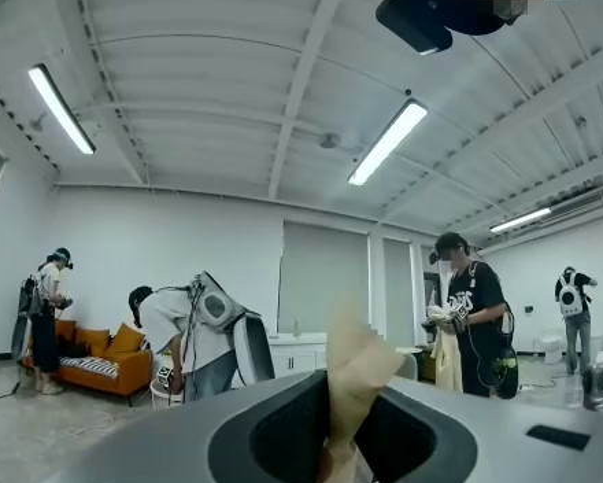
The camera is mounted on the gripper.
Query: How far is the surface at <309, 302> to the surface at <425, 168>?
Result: 229 centimetres
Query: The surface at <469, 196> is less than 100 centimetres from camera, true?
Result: no
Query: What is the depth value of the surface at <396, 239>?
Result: 358 centimetres
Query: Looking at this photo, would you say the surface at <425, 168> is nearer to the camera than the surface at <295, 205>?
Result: yes
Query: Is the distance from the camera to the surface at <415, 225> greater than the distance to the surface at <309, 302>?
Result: yes
